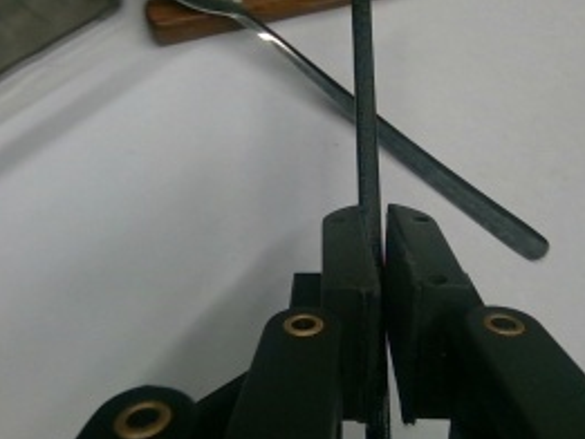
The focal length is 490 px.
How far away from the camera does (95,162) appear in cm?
15.3

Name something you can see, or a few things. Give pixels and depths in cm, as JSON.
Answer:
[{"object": "thin dark chopstick", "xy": [364, 81], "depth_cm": 11.9}, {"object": "long steel spoon", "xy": [393, 142], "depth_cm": 16.2}]

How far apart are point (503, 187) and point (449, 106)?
0.037 meters

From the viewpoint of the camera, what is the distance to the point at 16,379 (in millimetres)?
123

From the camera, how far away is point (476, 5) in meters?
0.204

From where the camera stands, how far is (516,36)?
0.643 ft

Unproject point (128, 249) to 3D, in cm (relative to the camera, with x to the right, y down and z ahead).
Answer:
(-4.6, 0.8, 14.0)

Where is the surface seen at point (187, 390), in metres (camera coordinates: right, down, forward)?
(-0.026, 0.043, 0.124)

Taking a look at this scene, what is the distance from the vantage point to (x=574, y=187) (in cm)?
16.2

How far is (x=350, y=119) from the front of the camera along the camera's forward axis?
0.168 meters

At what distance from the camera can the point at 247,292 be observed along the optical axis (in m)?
0.137

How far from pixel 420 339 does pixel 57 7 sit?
158mm

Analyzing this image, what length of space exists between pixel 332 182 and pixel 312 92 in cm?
3.8

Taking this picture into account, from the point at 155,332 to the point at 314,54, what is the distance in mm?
114

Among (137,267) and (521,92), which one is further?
(521,92)

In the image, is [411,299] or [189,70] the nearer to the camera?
[411,299]

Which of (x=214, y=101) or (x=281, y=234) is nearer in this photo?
(x=281, y=234)

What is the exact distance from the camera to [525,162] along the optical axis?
0.541 feet
